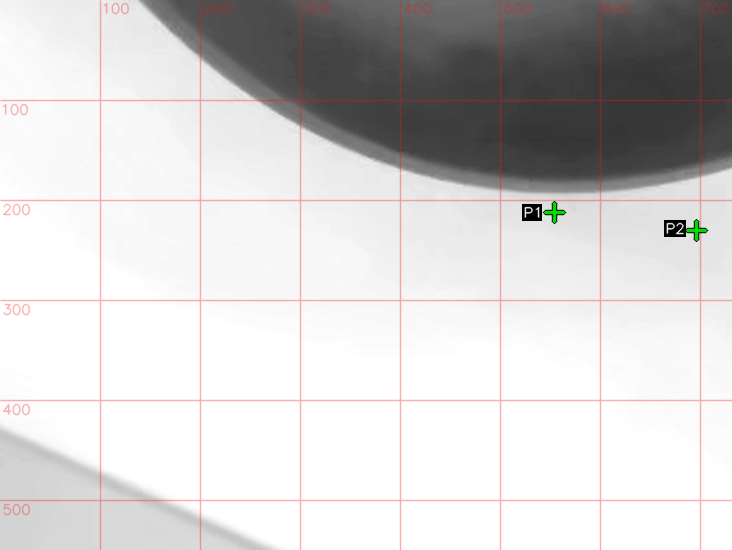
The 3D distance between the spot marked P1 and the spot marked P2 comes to 4.5 cm.
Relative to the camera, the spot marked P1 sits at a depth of 37.7 cm.
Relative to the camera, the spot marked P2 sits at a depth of 38.5 cm.
